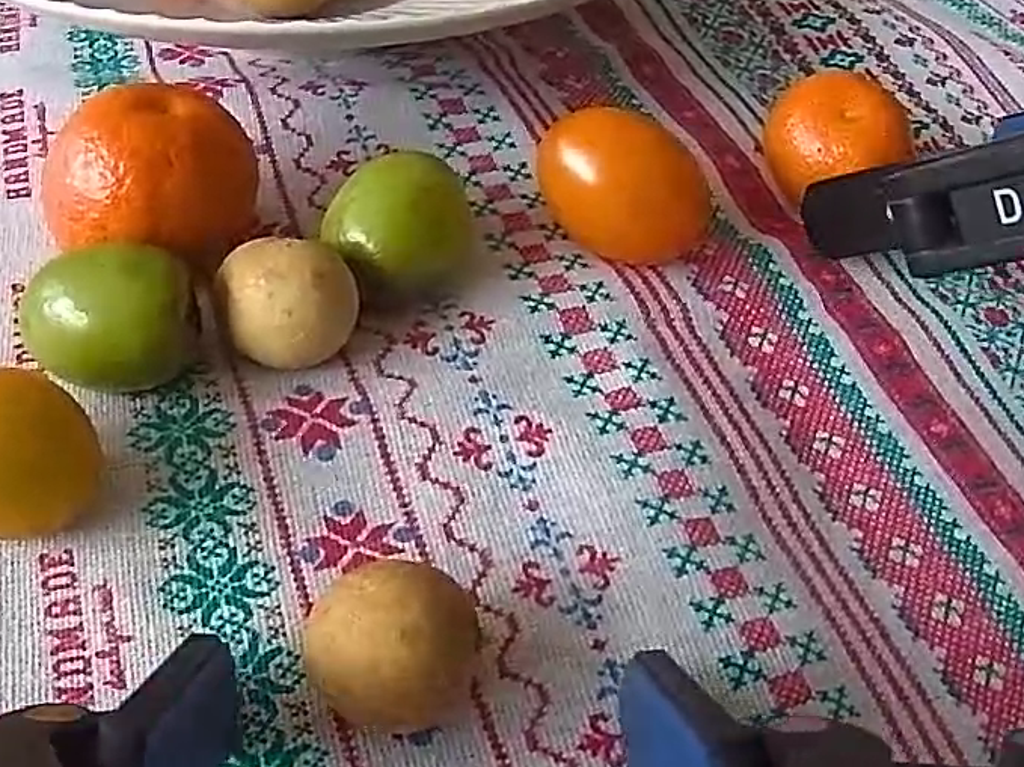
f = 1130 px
Prompt: Is the width of the brown fruit above 5 cm?
A. Yes
B. No
Response: B

Prompt: Tell me the distance from the camera to the brown fruit.
A. 14.8 cm
B. 27.5 cm
Response: A

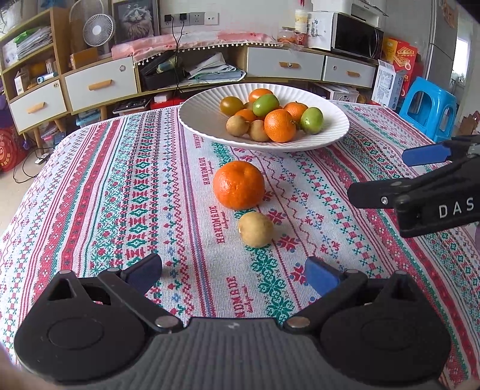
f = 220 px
Prompt: Is the width of the small brown fruit above 1 cm?
A. Yes
B. No
Response: A

Prompt: Tell me the distance from the camera to the microwave.
A. 90.5 cm
B. 53.4 cm
Response: A

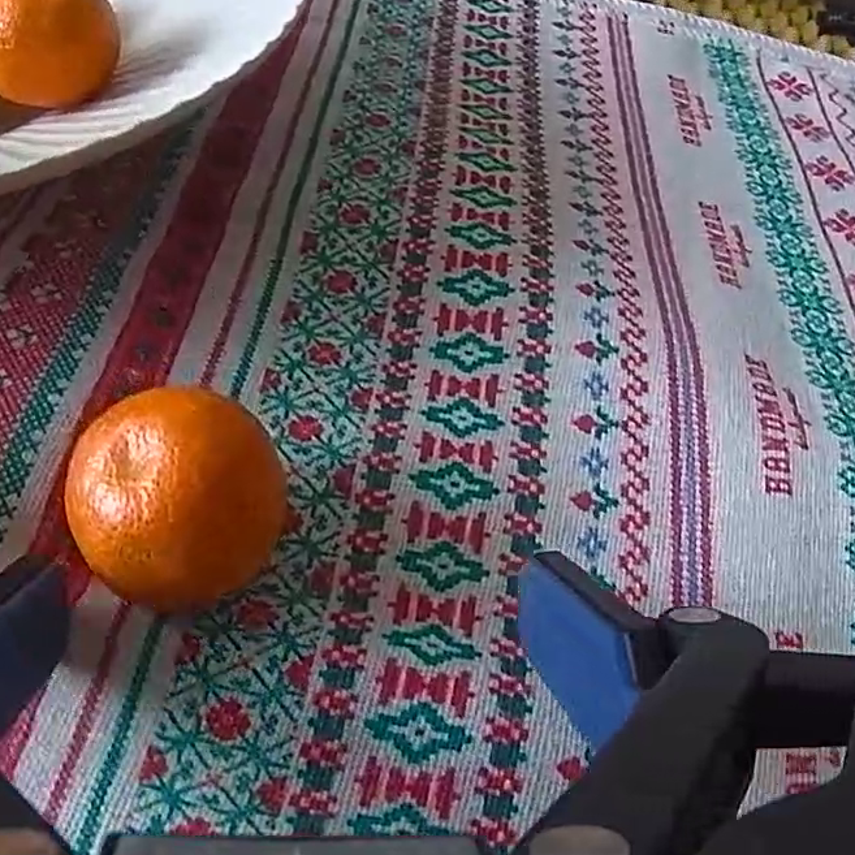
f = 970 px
Prompt: Is the width of the tangerine above 5 cm?
A. Yes
B. No
Response: B

Prompt: Tell me the distance from the camera to the tangerine.
A. 14.5 cm
B. 9.1 cm
Response: A

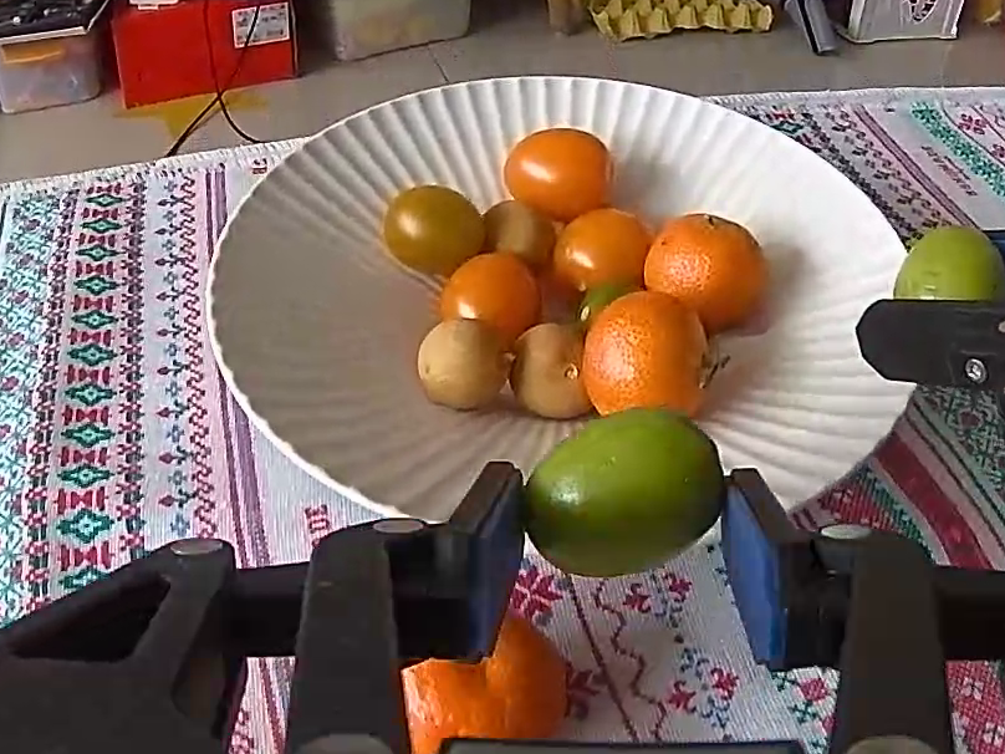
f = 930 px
Prompt: Is the width of the green fruit above 4.7 cm?
A. No
B. Yes
Response: A

Prompt: Tell me the distance from the camera to the green fruit.
A. 23.2 cm
B. 14.2 cm
Response: B

